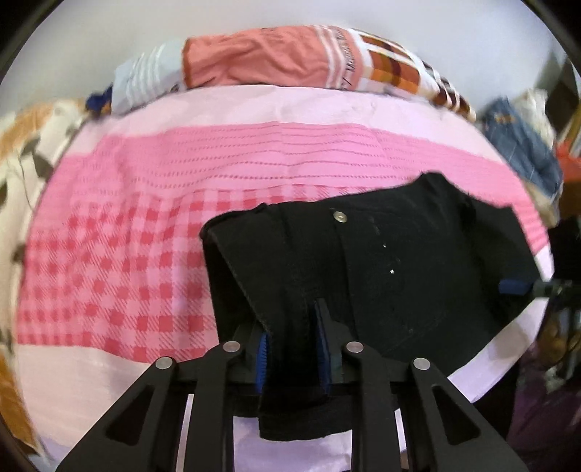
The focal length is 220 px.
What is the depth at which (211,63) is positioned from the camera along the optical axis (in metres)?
0.278

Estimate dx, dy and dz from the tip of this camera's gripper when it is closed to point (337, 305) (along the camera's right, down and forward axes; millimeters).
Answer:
(30, 6, 11)

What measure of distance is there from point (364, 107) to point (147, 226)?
1.346 ft

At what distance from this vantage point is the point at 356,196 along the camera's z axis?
0.632ft

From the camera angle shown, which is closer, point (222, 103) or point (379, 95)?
point (222, 103)

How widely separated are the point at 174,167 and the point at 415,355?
30.5 cm

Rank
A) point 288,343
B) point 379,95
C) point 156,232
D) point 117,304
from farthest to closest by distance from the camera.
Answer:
1. point 379,95
2. point 156,232
3. point 117,304
4. point 288,343

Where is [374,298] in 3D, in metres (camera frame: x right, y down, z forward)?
(0.061, 0.041, 0.154)

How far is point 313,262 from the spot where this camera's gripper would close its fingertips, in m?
0.029

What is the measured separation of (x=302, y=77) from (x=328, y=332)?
1.444 feet

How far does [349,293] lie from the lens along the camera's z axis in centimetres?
14.8

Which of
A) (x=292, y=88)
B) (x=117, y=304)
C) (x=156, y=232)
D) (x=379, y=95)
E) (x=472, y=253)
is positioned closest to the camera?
(x=117, y=304)

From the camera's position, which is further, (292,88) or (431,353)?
(292,88)

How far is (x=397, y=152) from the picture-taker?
0.974 ft

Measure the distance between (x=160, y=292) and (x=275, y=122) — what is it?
0.857 ft

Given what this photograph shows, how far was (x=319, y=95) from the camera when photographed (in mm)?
346

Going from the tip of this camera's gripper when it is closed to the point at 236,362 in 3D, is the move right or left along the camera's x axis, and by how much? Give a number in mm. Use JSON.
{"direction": "left", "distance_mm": 20}

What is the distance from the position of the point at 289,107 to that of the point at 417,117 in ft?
1.014

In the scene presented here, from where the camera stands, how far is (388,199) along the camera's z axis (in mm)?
203

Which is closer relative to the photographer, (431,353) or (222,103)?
(431,353)

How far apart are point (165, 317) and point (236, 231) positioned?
9.4 cm

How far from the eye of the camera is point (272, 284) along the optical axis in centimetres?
11.4

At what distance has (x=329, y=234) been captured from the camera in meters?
0.157

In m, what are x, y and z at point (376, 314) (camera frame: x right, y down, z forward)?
(0.063, 0.052, 0.150)

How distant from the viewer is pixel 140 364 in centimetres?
12.5

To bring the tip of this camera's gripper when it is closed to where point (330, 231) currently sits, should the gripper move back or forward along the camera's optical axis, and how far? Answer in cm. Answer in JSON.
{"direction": "forward", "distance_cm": 2.8}

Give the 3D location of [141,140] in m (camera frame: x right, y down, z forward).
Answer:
(-0.208, -0.143, 0.231)
